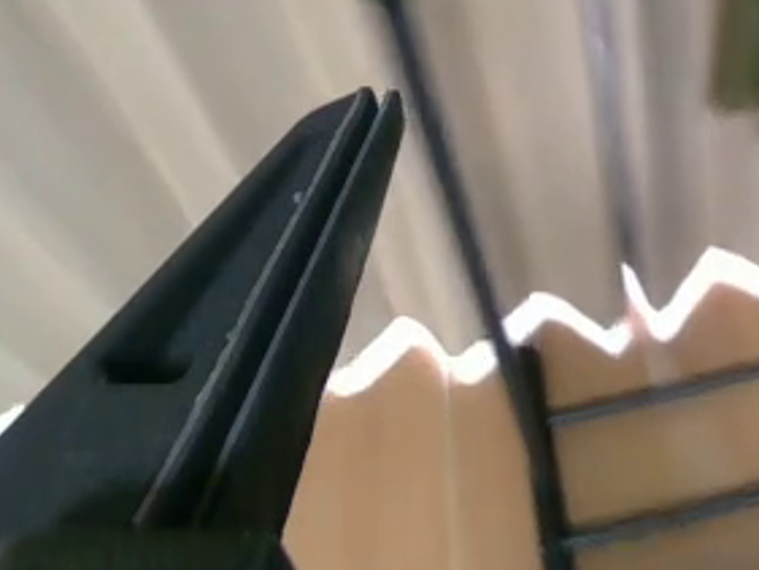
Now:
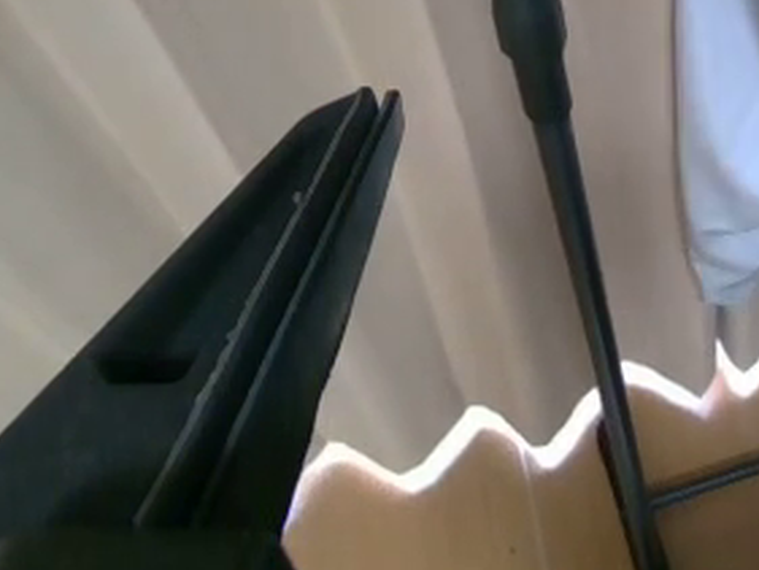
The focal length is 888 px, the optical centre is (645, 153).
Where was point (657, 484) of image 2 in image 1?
[562, 405]
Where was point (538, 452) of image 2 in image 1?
[457, 363]
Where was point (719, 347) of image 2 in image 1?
[635, 291]
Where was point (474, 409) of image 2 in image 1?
[401, 319]
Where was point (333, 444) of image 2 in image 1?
hidden
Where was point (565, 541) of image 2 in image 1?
[474, 450]
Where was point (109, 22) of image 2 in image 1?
out of view
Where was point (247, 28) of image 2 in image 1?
out of view
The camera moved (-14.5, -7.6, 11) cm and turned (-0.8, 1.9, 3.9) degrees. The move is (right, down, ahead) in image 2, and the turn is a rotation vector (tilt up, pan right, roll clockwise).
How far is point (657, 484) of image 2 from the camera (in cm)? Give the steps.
Same point in image 1: (562, 405)
Lens distortion: small
Corrected for the turn = (562, 405) rotated by (0.8, -1.9, -3.9) degrees = (550, 399)
Disparity in x = 550 - 657 = -107 px
Pixels from centre = 550 - 645 = -95 px
Depth = (focal length × move right - pixels from centre × move ahead) / disparity = (888 × (-14.5) - (-95) × 11) / (-107) = (-12876 - (-1045)) / (-107) = -11831 / (-107) = 110.6 cm
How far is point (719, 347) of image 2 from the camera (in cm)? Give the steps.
Same point in image 1: (635, 291)
Lens distortion: small
Corrected for the turn = (635, 291) rotated by (0.8, -1.9, -3.9) degrees = (615, 280)
Disparity in x = 615 - 719 = -104 px
Pixels from centre = 615 - 645 = -30 px
Depth = (focal length × move right - pixels from centre × move ahead) / disparity = (888 × (-14.5) - (-30) × 11) / (-104) = (-12876 - (-330)) / (-104) = -12546 / (-104) = 120.6 cm
